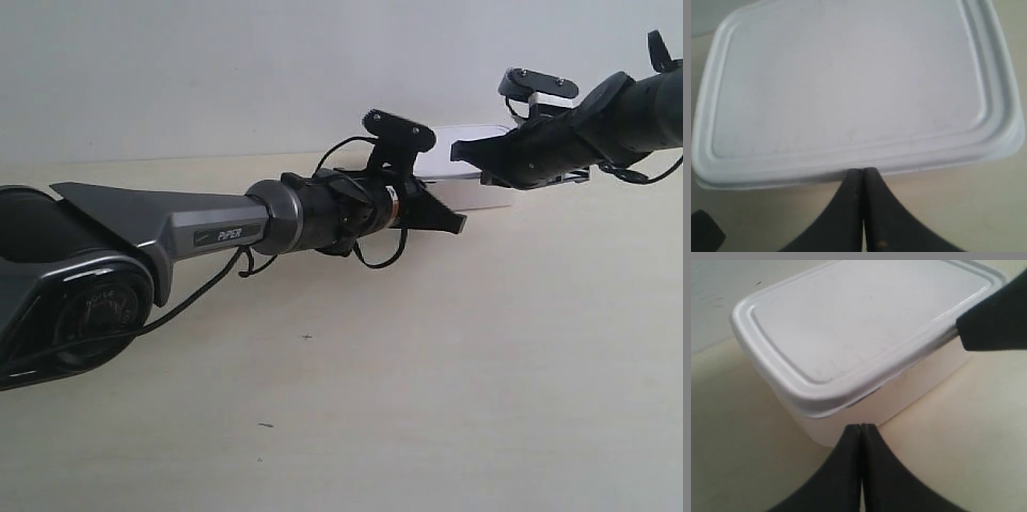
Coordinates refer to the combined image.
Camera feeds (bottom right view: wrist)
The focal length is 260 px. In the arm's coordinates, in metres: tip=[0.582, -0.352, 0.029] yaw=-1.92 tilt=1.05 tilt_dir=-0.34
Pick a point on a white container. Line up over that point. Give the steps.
White container: pixel (864, 328)
Going straight down, the gripper lands at: (862, 482)
Offset right in the image ≈ 0.002 m
Offset up in the image ≈ 0.072 m
Image right, in the arm's axes = (cos(yaw), sin(yaw)) = (cos(-1.92), sin(-1.92)) = (-0.342, -0.940)
Image up, in the arm's axes = (-sin(yaw), cos(yaw)) = (0.940, -0.342)
Move = offset right · image right + offset up · image up = 0.002 · (-0.342, -0.940) + 0.072 · (0.940, -0.342) = (0.067, -0.027) m
Target = tip + move = (0.582, -0.352) + (0.067, -0.027) = (0.649, -0.379) m
Length of the move = √(0.067² + (-0.027)²) = 0.072 m
Already lined up (within 0.02 m)? 0.072 ≥ 0.02, so no
